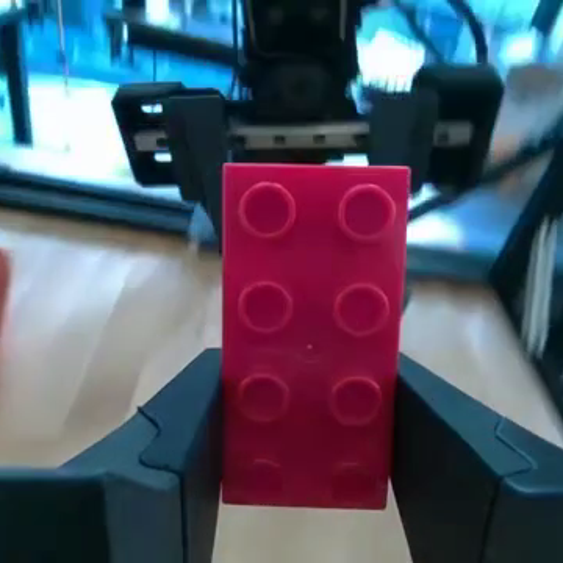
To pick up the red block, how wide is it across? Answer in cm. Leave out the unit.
3.1
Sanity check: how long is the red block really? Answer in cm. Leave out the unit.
6.2
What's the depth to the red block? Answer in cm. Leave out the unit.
8.9
